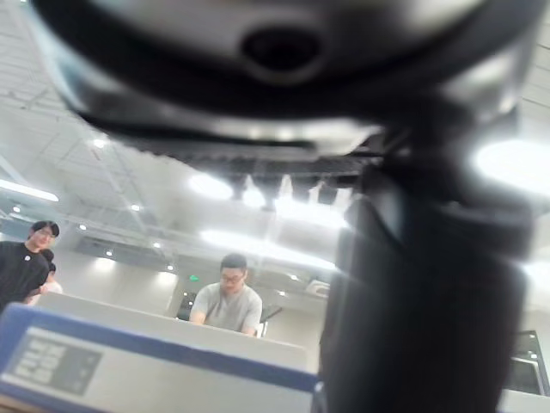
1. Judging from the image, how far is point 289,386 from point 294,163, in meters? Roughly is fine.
0.18 m
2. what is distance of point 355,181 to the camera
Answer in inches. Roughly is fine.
3 in
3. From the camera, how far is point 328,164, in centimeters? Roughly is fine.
7 cm
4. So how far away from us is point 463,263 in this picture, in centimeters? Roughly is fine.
5 cm
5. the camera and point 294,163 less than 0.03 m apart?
No
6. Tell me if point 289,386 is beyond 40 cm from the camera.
No
